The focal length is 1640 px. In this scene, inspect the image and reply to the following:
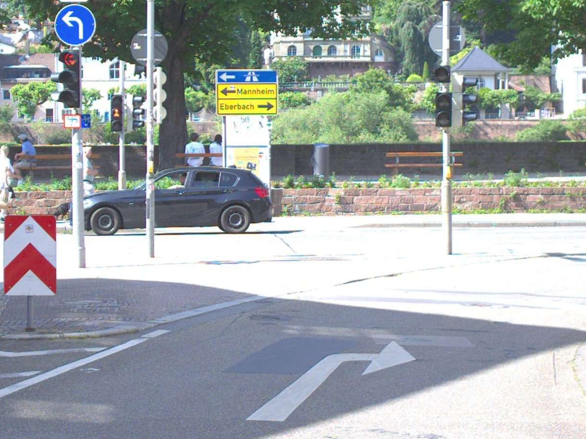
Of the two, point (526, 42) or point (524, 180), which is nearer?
point (524, 180)

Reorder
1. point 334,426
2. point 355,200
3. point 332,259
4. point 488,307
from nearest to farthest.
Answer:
1. point 334,426
2. point 488,307
3. point 332,259
4. point 355,200

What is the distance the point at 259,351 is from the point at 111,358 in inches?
53.6

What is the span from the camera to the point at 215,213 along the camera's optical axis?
111 ft

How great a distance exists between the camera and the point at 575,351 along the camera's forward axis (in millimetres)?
14936

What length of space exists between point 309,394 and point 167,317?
213 inches

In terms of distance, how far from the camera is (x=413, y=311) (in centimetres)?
1831

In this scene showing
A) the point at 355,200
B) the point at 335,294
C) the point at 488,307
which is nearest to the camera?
the point at 488,307

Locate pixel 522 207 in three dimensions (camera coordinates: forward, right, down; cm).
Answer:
(4035, 563, -29)

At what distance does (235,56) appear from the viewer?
47.6m

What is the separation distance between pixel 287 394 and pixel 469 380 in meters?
1.74

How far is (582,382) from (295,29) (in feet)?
102

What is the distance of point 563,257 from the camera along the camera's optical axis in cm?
2638

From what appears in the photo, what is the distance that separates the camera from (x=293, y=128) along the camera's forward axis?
39504 millimetres

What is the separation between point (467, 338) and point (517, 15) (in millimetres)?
36623

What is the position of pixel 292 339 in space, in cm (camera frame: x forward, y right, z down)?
(1535, -1, 112)

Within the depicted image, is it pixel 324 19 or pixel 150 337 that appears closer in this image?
pixel 150 337

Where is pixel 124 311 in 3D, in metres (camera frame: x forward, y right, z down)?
(17.26, -1.78, 0.97)

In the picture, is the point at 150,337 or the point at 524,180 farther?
the point at 524,180

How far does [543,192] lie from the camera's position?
40.4 meters

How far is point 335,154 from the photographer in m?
41.7

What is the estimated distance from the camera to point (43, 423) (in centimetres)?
1038

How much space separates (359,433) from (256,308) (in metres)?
8.22
